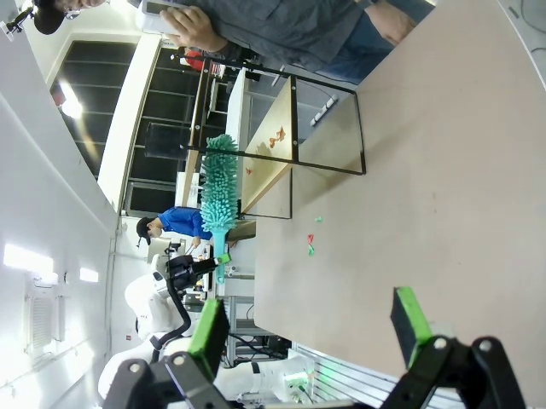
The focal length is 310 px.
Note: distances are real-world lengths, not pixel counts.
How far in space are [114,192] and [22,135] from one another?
3128 mm

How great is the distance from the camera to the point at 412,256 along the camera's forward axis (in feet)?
1.50

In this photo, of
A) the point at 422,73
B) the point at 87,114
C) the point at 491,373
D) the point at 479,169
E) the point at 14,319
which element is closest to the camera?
the point at 491,373

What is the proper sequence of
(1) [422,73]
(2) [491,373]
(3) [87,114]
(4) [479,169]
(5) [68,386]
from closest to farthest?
(2) [491,373], (4) [479,169], (1) [422,73], (5) [68,386], (3) [87,114]

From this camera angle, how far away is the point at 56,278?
104.90 inches

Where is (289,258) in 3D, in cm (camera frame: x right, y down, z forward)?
(6.8, 13.8, 96.0)

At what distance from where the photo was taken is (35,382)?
197.5 centimetres

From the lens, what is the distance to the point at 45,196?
7.651ft

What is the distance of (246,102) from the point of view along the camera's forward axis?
2.12 metres

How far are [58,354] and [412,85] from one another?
12.335ft

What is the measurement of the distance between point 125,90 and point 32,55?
12.473 feet

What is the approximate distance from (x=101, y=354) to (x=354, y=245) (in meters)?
5.03

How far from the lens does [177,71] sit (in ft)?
18.04

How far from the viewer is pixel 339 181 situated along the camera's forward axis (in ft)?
2.35

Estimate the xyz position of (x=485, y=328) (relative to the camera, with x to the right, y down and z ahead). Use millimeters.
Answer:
(267, 140, 298)

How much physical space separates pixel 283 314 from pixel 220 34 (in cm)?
82.3

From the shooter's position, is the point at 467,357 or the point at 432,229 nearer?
the point at 467,357

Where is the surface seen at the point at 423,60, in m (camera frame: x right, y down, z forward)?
(0.270, -0.268, 0.448)

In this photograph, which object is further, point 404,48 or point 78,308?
point 78,308

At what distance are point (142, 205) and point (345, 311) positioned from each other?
16.351 feet

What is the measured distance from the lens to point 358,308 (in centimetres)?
58.0

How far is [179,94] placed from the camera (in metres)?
5.47

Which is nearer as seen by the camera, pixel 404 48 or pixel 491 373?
pixel 491 373
